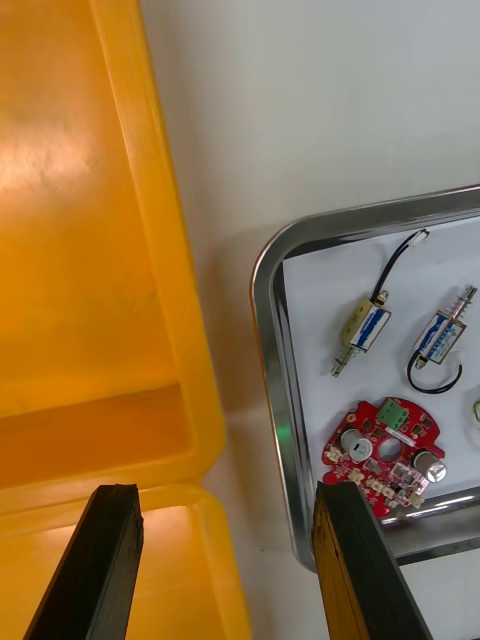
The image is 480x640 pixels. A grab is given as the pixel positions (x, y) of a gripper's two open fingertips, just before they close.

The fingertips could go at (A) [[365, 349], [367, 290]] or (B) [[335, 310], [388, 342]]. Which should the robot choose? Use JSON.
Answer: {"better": "B", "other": "slips"}

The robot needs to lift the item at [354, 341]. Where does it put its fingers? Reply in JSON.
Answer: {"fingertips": [[323, 302], [401, 347]]}

